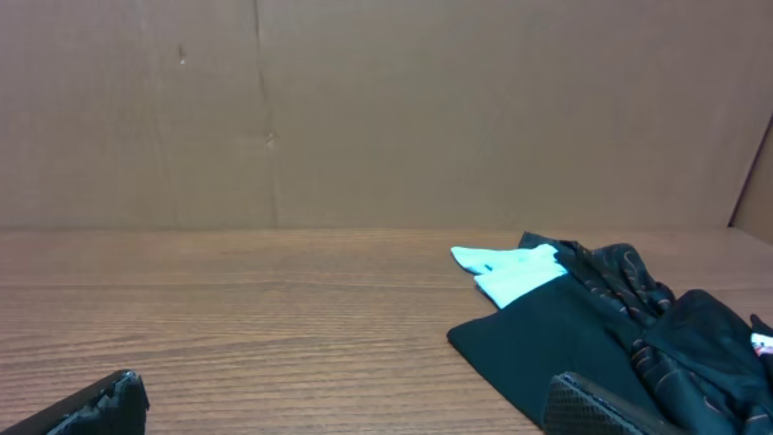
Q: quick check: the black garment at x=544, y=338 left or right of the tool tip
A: Right.
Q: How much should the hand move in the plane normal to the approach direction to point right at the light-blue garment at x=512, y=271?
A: Right 0.186 m, then down 0.165 m.
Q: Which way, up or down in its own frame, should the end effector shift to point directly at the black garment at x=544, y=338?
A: Down.
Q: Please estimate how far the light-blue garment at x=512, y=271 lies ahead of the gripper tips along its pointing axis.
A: 0.355 m.
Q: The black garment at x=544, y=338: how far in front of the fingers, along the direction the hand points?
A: 0.238 m.
